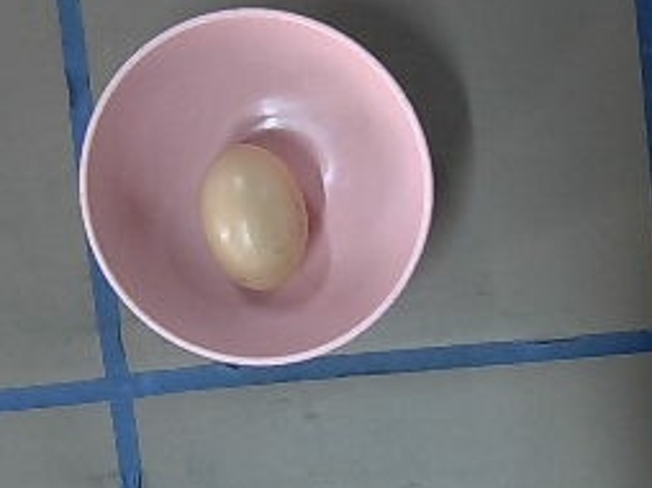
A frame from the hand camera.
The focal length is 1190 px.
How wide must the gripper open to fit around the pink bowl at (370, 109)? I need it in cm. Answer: about 13.6 centimetres
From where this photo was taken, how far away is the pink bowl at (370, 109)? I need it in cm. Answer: about 47.2 centimetres
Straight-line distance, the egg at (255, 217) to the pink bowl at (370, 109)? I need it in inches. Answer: about 2.5 inches
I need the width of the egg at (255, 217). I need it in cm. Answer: about 4.3 centimetres
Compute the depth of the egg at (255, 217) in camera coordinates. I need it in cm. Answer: about 47.1 centimetres
